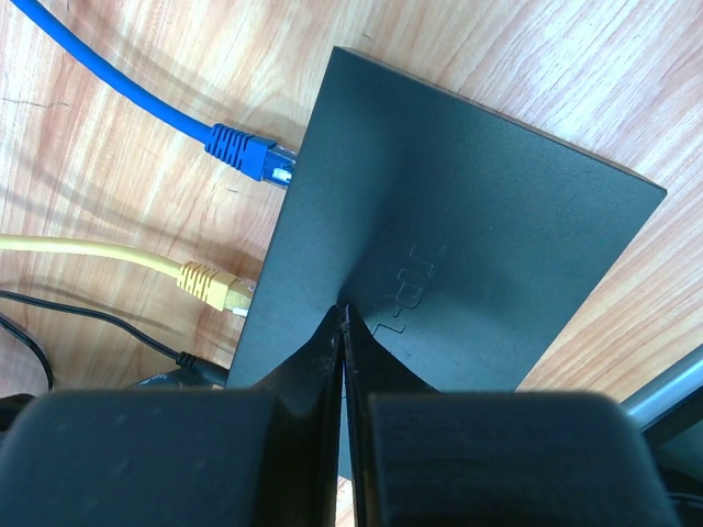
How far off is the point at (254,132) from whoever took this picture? 15.5 centimeters.
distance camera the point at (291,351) 16.2 centimeters.
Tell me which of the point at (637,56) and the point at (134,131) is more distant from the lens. The point at (134,131).
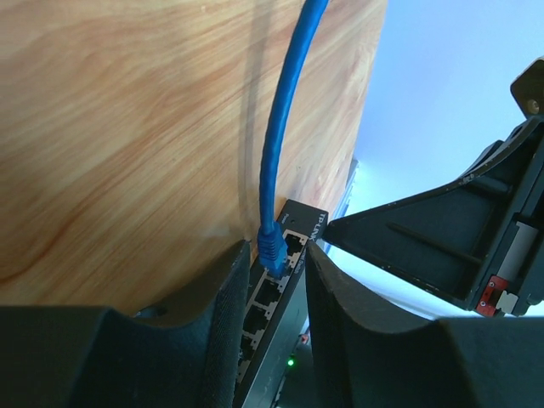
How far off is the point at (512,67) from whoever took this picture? 35.7 centimeters.
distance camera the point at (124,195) 7.0 centimeters.
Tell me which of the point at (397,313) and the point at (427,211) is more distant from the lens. The point at (427,211).
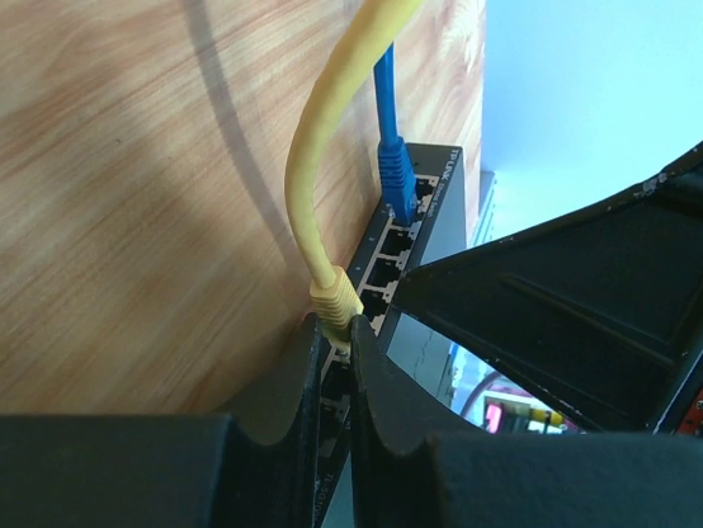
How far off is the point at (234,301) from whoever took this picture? 11.9 centimeters.
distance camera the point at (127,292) 8.7 centimeters.
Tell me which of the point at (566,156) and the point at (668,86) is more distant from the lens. The point at (566,156).
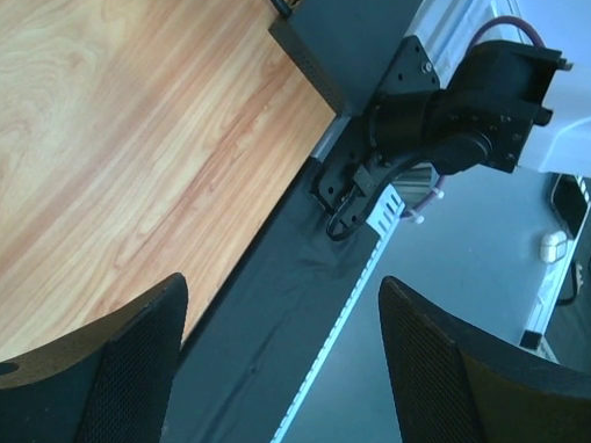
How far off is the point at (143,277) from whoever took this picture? 29.6 centimeters.
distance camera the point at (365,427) 46.0 centimeters.
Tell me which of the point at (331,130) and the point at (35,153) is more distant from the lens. The point at (331,130).
